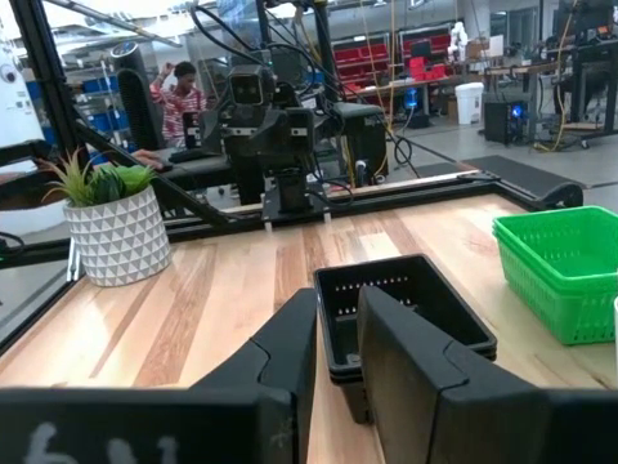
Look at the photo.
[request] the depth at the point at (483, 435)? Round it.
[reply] Around 5 centimetres
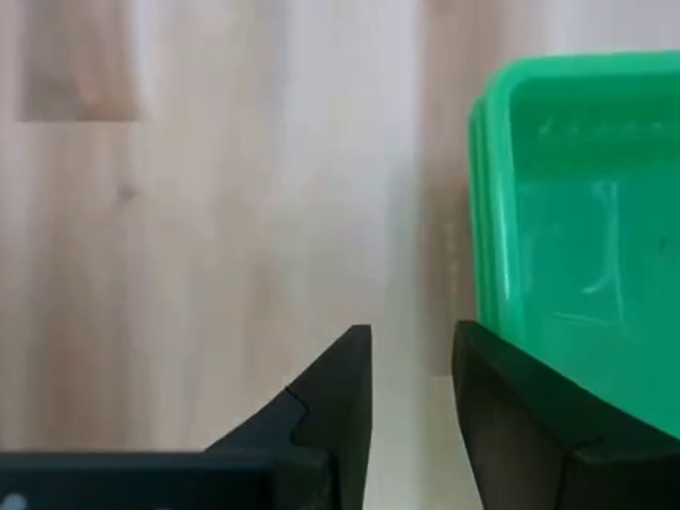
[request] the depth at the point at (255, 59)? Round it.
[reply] Around 18 centimetres
